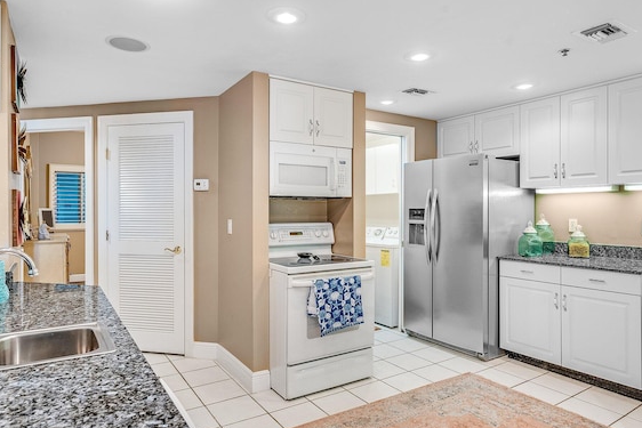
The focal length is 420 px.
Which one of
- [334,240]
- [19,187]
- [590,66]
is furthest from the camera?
[334,240]

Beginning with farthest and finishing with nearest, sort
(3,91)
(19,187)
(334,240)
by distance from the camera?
(334,240), (19,187), (3,91)

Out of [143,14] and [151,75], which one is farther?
[151,75]

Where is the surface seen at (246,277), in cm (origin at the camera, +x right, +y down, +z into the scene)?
(-56, 48, 315)

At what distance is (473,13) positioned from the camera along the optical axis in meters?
2.22

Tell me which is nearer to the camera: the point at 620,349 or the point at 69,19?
the point at 69,19

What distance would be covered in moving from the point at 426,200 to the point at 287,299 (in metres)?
1.84

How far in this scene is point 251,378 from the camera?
2.99 meters

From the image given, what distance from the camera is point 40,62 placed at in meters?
2.82

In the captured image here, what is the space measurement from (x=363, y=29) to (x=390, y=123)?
2.00m

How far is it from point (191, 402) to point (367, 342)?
1.32 metres

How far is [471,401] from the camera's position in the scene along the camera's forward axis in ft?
9.21

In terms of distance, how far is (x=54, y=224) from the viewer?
6.31 m

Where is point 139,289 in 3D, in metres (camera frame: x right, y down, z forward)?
(-1.65, 0.69, 3.80)

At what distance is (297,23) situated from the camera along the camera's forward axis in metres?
2.32

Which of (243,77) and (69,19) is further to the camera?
(243,77)

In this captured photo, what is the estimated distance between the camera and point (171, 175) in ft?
12.3

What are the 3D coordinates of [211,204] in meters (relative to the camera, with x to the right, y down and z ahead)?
(-0.97, -0.08, 3.75)

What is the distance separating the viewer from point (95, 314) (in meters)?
1.73

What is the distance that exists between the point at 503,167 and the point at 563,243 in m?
0.89

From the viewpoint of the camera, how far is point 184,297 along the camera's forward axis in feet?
12.3

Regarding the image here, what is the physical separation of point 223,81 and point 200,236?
4.46 ft

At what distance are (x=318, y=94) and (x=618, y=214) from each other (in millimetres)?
2660
